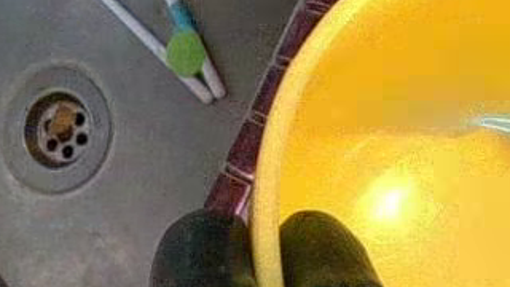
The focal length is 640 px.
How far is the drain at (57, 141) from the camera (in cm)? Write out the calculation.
Real size ≈ 8.3 cm
Endpoints: (57, 66), (57, 192)
Apparent size = 192 - 66 = 126 px
Distance from the camera = focal length · real size / apparent size = 640 · 8.3 / 126 = 42.2 cm
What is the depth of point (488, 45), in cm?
11.6
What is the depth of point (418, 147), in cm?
13.3
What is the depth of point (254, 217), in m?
0.08
